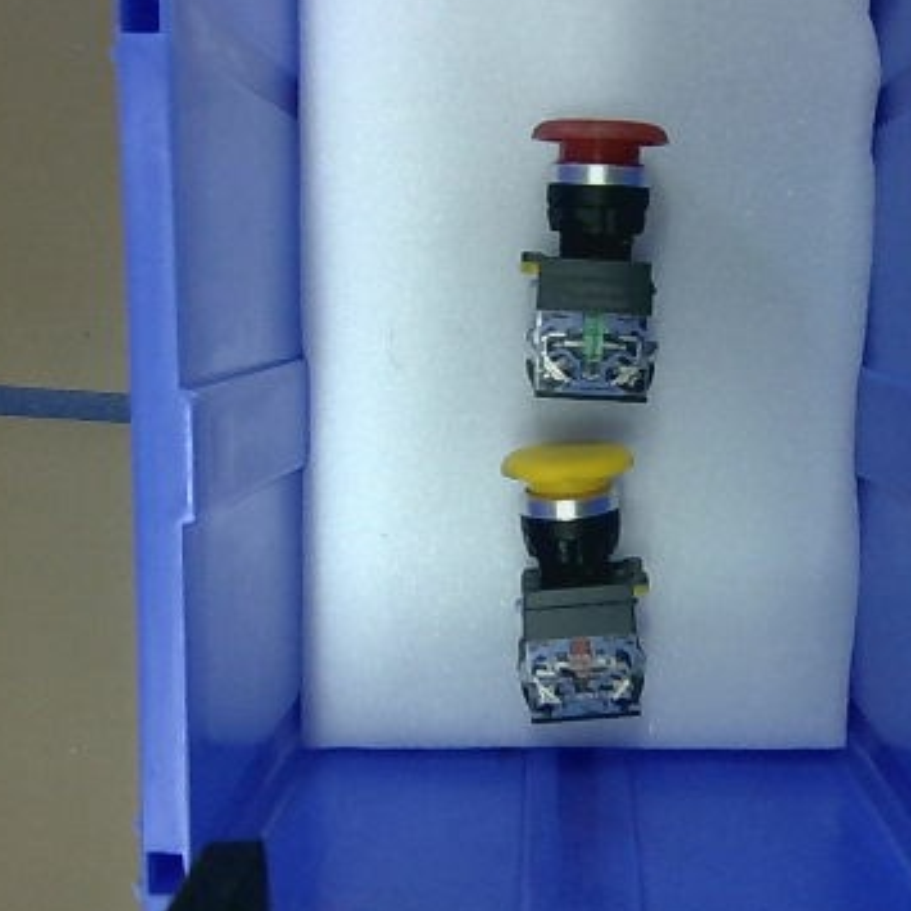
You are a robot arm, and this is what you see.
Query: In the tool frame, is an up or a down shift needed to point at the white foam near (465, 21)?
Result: up
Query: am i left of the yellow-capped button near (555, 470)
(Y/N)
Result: N.
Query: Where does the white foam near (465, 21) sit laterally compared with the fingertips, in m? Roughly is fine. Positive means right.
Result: -0.04
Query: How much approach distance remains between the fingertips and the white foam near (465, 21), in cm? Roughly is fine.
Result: 21
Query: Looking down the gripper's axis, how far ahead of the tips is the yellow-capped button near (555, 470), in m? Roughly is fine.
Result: 0.18
